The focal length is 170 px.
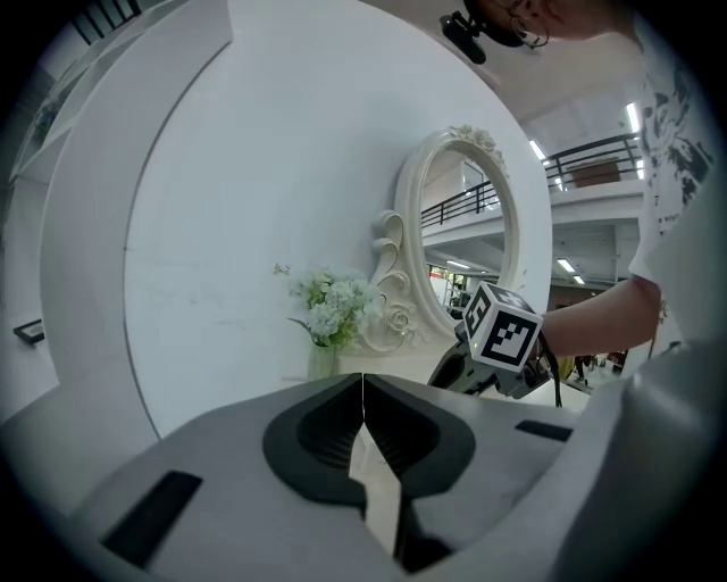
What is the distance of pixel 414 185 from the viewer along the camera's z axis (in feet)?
1.14

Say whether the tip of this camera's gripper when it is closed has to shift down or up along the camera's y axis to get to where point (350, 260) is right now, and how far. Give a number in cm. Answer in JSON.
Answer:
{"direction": "up", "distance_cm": 12.5}

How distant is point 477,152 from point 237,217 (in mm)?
728

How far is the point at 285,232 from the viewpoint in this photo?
1.112 feet

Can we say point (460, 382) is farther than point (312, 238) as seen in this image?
No

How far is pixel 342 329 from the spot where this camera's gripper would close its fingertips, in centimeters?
16.1

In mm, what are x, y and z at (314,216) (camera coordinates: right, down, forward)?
(-106, -166, 352)

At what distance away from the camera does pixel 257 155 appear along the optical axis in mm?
287

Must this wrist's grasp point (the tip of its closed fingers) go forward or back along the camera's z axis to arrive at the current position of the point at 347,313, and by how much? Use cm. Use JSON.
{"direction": "forward", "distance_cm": 13.3}

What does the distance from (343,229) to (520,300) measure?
0.35m

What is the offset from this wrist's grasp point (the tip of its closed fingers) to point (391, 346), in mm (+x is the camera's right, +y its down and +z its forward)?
(59, 72, 276)

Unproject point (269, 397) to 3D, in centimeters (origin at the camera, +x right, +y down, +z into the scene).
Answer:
(-4.6, 5.2, 7.1)

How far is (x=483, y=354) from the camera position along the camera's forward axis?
0.502 ft

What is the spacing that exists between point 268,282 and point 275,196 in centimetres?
18.9

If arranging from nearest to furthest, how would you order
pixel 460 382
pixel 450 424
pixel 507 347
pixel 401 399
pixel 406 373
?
1. pixel 450 424
2. pixel 401 399
3. pixel 507 347
4. pixel 460 382
5. pixel 406 373

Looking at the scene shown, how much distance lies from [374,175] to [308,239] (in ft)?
0.74

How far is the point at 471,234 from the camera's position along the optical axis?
3.01 metres

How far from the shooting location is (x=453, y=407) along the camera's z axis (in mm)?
61

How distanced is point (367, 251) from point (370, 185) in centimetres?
16.4

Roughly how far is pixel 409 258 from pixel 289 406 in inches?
13.79

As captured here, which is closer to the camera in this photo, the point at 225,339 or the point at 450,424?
the point at 450,424

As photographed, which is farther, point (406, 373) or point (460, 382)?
point (406, 373)

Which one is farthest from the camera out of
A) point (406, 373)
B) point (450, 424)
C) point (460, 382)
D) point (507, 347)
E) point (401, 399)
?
point (406, 373)

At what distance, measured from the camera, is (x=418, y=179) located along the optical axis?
34.7 centimetres

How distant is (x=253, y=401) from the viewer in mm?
65

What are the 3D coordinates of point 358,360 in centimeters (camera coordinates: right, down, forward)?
(-0.9, 15.2, 36.3)

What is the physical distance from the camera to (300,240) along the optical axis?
1.152 feet
